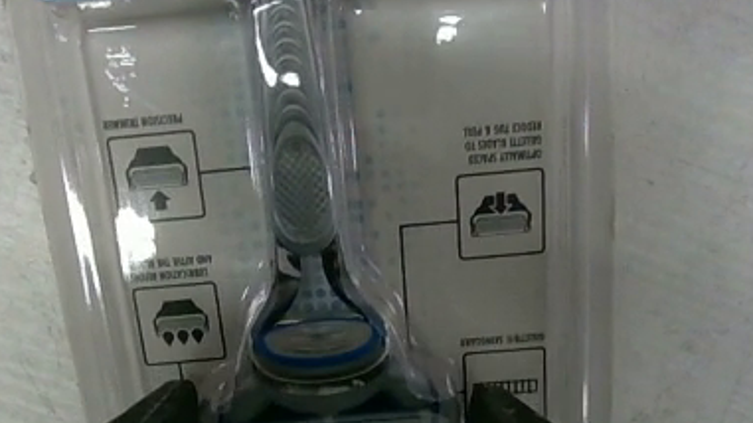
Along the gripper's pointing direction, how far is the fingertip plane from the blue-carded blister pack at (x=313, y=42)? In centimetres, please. 3.6 centimeters ahead.
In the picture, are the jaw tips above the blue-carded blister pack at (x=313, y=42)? No.
